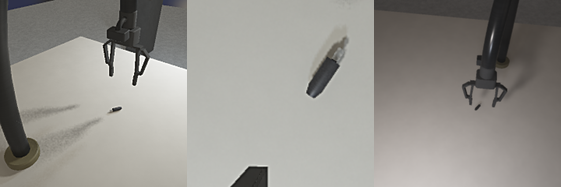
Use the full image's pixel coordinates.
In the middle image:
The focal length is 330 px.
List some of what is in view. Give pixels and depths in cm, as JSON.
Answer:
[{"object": "plug", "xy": [323, 74], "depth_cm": 24.1}]

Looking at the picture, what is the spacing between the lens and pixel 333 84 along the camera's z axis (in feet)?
0.83

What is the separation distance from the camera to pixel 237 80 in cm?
26.4

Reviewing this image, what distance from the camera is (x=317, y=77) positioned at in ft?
0.80

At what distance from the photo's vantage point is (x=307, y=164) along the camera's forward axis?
263 mm

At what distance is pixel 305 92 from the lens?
257 mm
